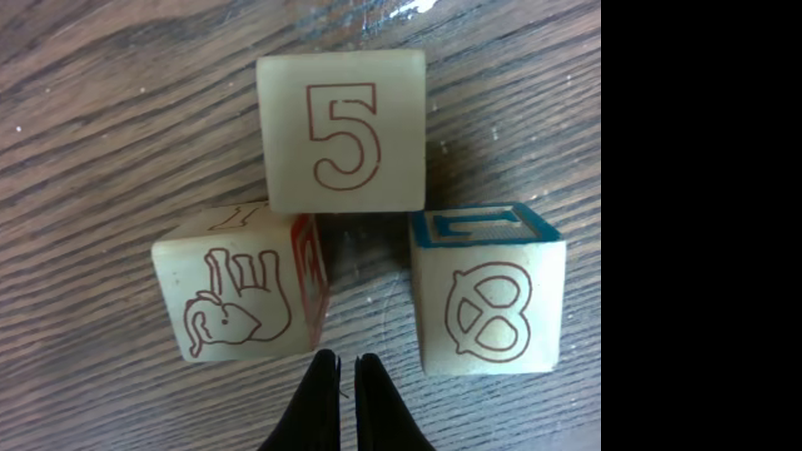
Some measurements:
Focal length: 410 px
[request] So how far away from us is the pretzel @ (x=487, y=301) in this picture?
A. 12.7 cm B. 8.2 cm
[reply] B
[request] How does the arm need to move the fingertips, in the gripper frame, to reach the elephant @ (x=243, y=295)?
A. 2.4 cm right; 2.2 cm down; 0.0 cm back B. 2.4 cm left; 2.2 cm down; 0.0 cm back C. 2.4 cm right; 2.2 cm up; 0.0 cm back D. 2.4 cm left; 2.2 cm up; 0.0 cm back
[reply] D
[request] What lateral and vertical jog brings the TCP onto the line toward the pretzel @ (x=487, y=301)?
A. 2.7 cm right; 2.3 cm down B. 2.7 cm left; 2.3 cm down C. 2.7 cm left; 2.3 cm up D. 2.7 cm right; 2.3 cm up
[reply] D
